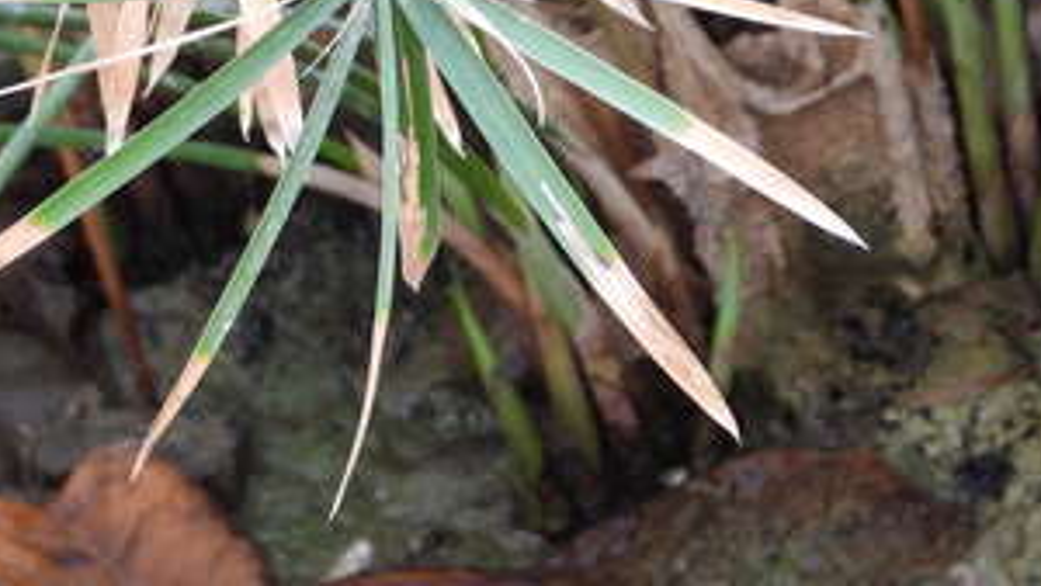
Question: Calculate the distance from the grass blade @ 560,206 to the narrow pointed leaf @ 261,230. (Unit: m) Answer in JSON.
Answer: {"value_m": 0.059}

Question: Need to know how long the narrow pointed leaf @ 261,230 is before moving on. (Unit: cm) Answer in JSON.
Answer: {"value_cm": 9.9}

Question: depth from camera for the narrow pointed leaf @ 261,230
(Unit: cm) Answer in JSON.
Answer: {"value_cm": 69.7}

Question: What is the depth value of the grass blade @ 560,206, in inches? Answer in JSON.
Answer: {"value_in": 27.3}

